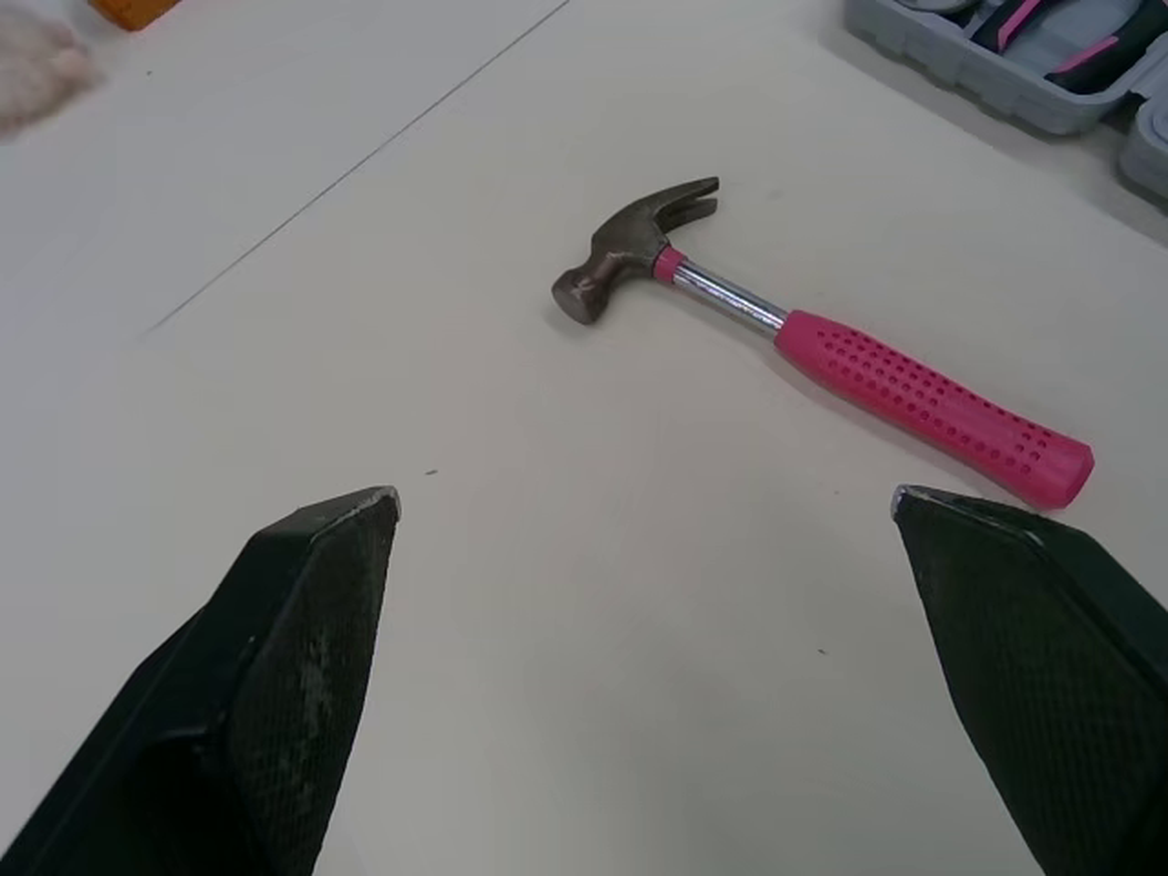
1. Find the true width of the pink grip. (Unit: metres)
Approximately 0.020 m
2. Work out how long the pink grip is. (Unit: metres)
Approximately 0.100 m
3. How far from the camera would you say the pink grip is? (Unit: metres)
Approximately 0.212 m
